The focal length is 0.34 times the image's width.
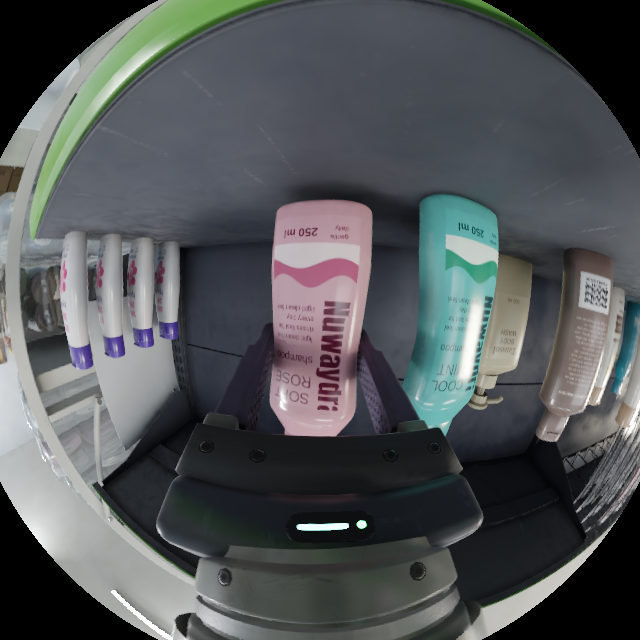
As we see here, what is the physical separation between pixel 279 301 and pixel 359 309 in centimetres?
4.8

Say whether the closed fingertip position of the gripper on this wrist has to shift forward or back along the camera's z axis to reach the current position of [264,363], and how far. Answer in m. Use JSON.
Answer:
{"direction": "back", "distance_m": 0.057}

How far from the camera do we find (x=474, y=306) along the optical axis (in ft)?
0.36

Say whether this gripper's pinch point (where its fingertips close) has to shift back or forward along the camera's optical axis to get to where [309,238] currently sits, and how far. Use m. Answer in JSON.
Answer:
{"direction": "back", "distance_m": 0.052}

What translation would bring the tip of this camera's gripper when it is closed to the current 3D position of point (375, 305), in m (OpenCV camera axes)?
(0.089, -0.034, 0.156)

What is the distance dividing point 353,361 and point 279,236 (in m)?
0.09

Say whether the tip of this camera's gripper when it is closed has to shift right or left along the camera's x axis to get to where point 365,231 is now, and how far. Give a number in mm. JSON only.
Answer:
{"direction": "right", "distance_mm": 30}

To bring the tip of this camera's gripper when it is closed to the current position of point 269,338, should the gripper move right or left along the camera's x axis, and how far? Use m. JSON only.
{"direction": "left", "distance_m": 0.029}

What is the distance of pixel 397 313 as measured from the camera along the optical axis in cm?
31.9

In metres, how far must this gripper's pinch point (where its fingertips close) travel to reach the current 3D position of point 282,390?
0.05

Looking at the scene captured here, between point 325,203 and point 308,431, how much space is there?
5.68 inches

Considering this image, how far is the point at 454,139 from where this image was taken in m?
0.05

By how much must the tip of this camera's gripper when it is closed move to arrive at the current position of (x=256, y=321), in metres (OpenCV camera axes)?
(-0.108, -0.009, 0.203)

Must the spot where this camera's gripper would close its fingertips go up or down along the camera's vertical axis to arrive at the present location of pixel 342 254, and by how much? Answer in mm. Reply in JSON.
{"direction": "up", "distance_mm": 47}

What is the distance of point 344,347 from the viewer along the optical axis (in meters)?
0.12

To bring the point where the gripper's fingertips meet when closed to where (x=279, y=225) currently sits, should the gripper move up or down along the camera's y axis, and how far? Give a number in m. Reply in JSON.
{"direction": "up", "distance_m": 0.070}

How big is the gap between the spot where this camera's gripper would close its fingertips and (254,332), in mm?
237

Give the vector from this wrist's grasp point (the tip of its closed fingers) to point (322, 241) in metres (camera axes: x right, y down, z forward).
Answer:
(0.005, -0.055, -0.054)

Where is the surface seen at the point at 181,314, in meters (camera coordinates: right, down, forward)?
(-0.298, -0.012, 0.399)

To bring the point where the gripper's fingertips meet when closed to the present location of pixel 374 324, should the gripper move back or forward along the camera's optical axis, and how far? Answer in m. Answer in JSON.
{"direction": "forward", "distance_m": 0.161}
